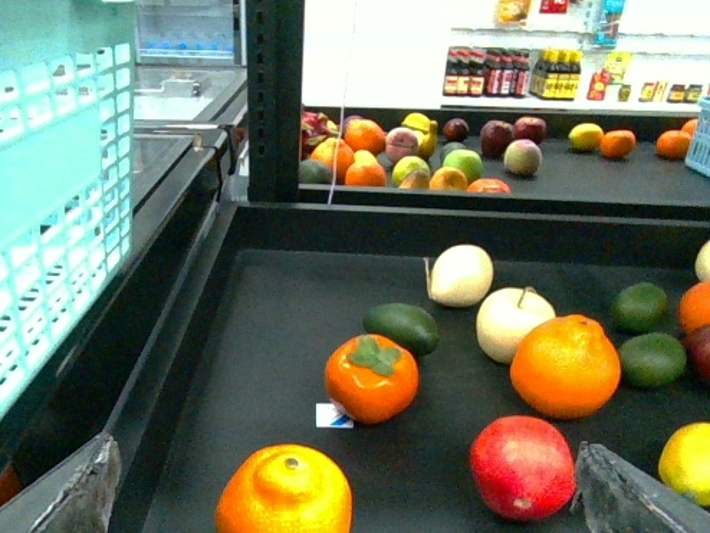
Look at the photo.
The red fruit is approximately 81 millimeters in width.
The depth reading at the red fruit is 454 millimeters.
